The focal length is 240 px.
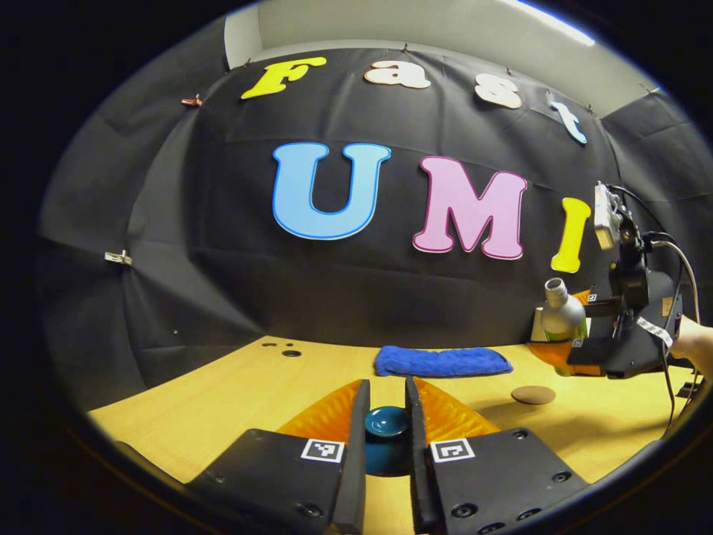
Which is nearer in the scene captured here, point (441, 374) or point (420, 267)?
point (441, 374)

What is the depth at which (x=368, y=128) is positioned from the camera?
655 mm

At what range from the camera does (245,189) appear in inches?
25.55

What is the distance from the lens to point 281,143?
2.101ft

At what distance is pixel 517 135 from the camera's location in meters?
0.639

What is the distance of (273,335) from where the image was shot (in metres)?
0.763

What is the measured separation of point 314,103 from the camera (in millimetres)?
641

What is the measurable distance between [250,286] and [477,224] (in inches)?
29.40

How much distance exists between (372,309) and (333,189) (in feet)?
1.378

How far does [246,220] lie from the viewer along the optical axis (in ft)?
2.171

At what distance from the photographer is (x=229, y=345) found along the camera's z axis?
0.717 metres

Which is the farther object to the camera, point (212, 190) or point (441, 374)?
point (212, 190)

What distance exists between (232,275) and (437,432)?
0.753m

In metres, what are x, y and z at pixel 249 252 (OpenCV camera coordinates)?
(-0.326, -0.053, 0.680)

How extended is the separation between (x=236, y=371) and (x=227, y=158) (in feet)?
2.312

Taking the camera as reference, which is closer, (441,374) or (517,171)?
(441,374)

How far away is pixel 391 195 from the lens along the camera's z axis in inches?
26.67

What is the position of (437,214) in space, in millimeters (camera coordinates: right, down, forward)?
(239, -183, 676)

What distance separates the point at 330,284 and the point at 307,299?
0.302 feet

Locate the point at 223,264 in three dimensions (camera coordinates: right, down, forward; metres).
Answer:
(-0.422, -0.012, 0.677)

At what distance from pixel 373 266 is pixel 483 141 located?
2.097 feet
